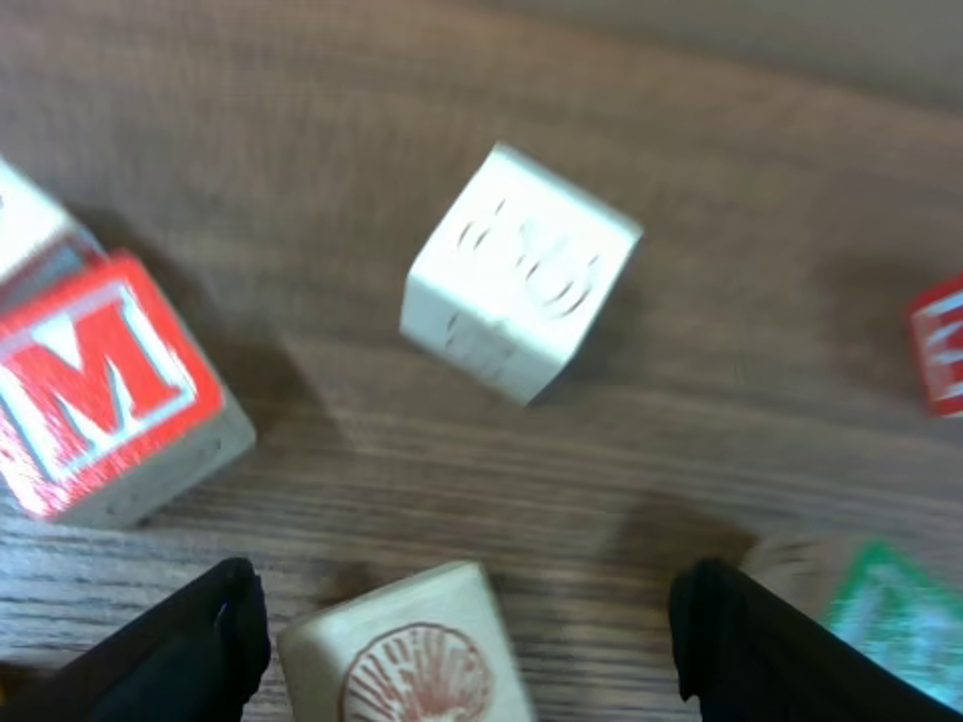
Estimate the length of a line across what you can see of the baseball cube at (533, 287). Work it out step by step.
Real span: about 3.1 cm
Edge pixels: (436, 229), (591, 322)
Apparent span = sqrt((591 - 436)^2 + (322 - 229)^2) = 181 px
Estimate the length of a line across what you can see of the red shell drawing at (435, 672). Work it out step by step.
Real span: about 1.9 cm
Edge pixels: (348, 672), (490, 672)
Apparent span = 490 - 348 = 142 px
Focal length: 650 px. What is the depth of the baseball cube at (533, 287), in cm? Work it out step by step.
Depth = focal length * real span / apparent span = 650 * 3.1 / 181 = 11.1 cm
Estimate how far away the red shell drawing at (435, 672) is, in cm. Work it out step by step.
Depth = focal length * real span / apparent span = 650 * 1.9 / 142 = 8.7 cm
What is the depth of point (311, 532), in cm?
12.5
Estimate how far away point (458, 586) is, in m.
0.093
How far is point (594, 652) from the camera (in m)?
0.127
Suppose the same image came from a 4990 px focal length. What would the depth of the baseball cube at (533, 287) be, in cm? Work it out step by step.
Depth = focal length * real span / apparent span = 4990 * 3.1 / 181 = 85.5 cm
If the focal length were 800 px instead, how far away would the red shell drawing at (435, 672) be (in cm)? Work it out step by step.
Depth = focal length * real span / apparent span = 800 * 1.9 / 142 = 10.7 cm
